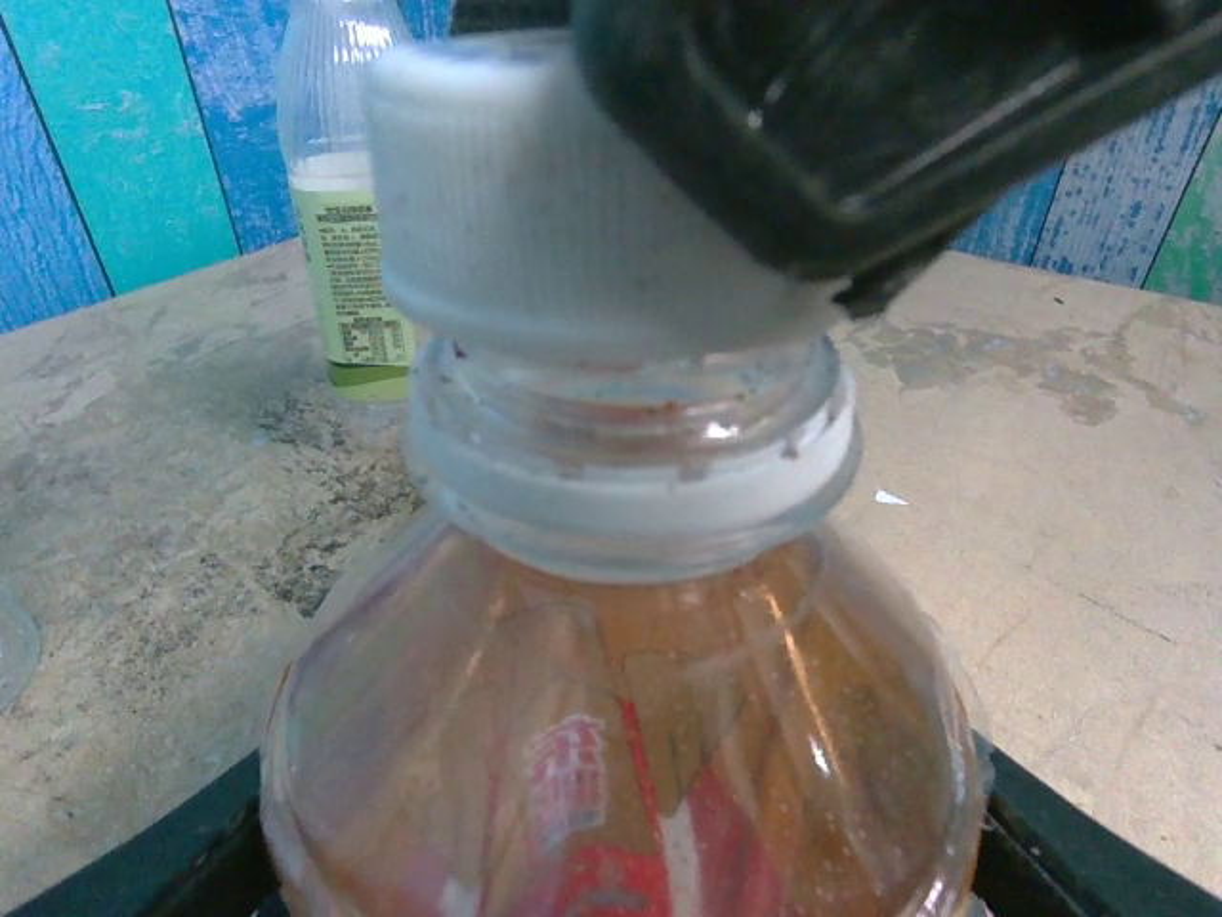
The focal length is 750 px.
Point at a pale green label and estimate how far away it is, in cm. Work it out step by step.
Location: (367, 333)
Endpoints: (337, 192), (373, 364)
Size in pixels = sqrt((373 - 337)**2 + (364 - 192)**2) = 176 px
Actual size ~ 6.9 cm
Distance = focal length * actual size / size in pixels = 750 * 6.9 / 176 = 29.4 cm
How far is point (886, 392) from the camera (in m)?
0.393
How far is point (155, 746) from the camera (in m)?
0.214
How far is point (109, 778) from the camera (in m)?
0.206
